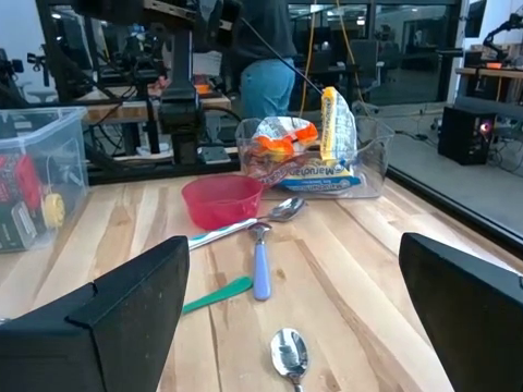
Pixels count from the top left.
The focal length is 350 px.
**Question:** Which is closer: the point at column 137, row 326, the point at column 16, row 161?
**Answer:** point at column 137, row 326

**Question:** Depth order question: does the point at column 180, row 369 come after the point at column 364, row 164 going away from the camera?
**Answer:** no

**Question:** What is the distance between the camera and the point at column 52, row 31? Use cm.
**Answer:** 173.5

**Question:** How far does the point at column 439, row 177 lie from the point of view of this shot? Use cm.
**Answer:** 293.5

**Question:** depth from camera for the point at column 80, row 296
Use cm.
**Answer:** 6.9

